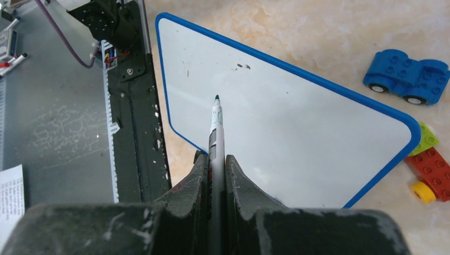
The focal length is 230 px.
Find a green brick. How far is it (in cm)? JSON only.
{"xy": [429, 141], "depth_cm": 27.7}
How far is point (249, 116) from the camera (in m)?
0.273
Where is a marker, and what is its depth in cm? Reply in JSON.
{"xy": [216, 163], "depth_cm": 12.2}
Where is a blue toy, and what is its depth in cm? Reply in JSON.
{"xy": [404, 76], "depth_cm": 30.6}
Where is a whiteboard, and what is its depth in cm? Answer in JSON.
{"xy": [318, 140], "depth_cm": 23.2}
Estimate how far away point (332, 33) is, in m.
0.387
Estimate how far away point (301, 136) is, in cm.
24.2
